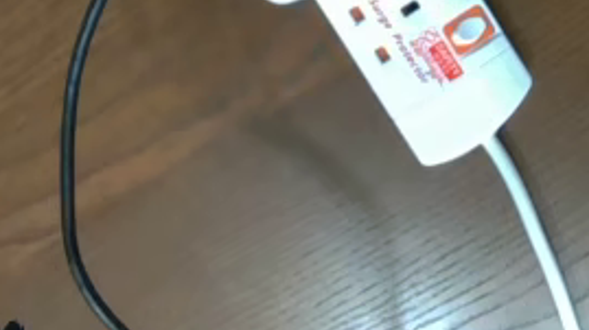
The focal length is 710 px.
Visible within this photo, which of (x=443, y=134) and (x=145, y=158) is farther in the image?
(x=145, y=158)

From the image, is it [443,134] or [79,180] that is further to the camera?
[79,180]

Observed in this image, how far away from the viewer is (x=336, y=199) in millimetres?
378

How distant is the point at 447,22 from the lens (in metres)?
0.320

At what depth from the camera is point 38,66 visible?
39.7 cm

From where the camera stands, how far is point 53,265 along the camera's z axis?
1.393 feet

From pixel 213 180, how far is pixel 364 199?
0.083 meters

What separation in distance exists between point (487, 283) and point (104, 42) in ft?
0.788

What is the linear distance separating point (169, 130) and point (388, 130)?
0.118 meters

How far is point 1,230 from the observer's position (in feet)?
1.399

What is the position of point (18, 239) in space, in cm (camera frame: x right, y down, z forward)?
(-15.8, 4.2, 42.6)

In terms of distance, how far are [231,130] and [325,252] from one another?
83 mm

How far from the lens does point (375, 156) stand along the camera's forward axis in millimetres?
368

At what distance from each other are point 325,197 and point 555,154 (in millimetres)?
120

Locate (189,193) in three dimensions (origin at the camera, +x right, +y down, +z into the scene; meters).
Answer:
(-0.056, 0.015, 0.396)

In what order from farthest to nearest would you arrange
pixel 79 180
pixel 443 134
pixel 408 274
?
pixel 79 180 → pixel 408 274 → pixel 443 134

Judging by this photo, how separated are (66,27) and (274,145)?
130mm

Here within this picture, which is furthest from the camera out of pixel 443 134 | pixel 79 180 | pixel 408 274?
pixel 79 180

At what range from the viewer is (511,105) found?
323 mm

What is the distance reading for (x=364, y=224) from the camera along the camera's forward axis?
37.8 cm

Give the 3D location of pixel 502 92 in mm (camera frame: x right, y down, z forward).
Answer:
(97, -34, 322)

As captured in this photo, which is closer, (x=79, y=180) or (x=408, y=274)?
(x=408, y=274)

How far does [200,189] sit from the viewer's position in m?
0.394
